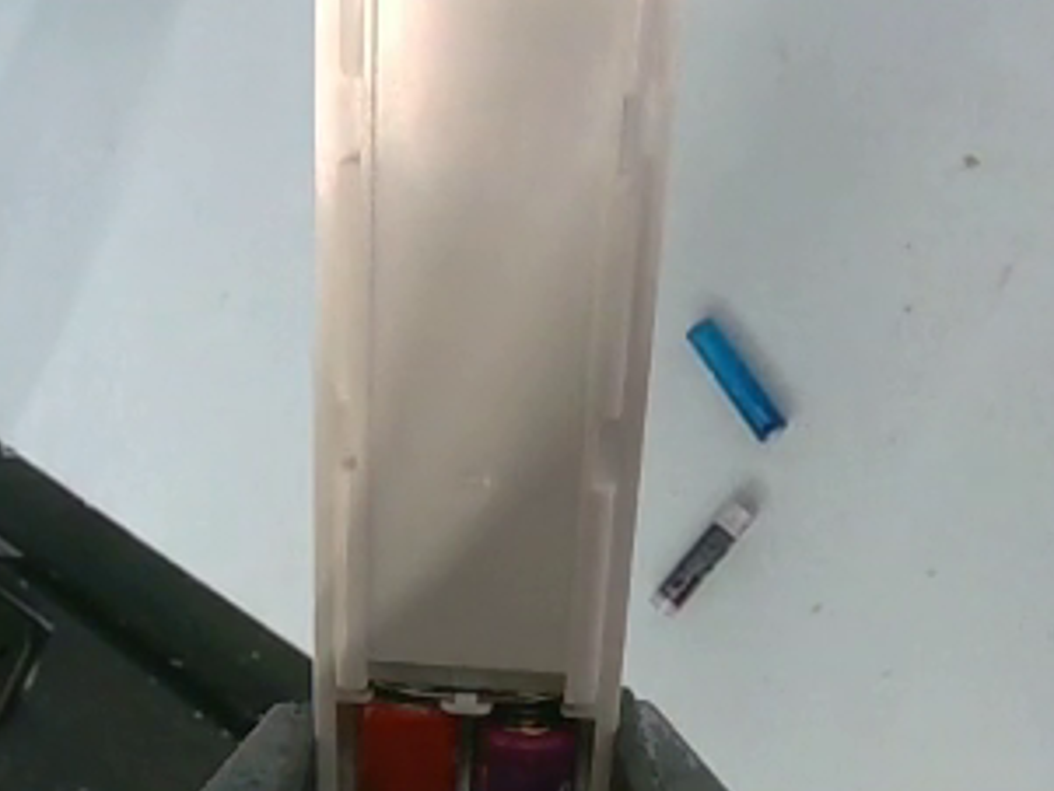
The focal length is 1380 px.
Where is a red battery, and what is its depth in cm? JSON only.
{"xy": [404, 747], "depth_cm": 13.2}
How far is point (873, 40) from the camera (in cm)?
42.6
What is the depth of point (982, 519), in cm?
41.0
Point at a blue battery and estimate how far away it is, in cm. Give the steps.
Location: (709, 337)
Endpoints: (697, 323), (774, 431)
Apparent size = √((774 - 697)² + (431 - 323)²) = 133 px
Actual size ≈ 4.3 cm
Distance = focal length × actual size / apparent size = 1380 × 4.3 / 133 = 44.6 cm
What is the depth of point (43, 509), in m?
0.55
